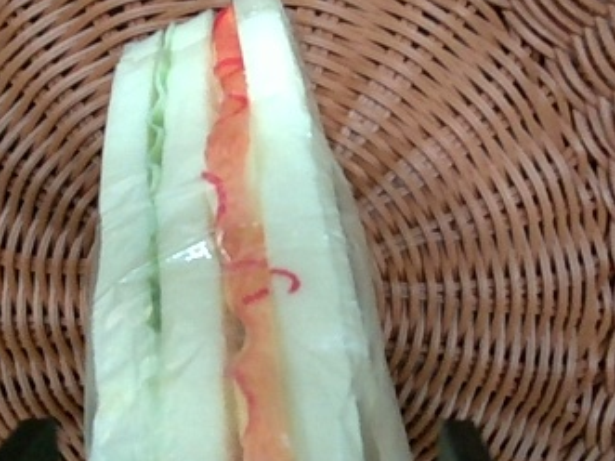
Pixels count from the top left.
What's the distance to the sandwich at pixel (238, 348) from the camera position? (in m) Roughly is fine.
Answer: 0.13 m
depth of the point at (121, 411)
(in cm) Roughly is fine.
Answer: 13 cm
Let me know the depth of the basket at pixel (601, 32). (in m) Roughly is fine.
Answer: 0.18 m
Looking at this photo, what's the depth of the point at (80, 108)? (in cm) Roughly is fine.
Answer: 21 cm
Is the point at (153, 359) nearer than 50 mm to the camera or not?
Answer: No
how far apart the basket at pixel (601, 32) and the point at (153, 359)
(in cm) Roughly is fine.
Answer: 14 cm
